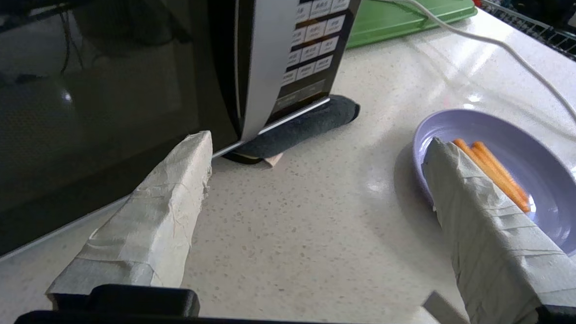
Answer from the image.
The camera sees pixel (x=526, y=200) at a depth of fourteen inches.
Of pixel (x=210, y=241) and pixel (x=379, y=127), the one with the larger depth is pixel (x=379, y=127).
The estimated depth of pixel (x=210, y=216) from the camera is eleven inches.
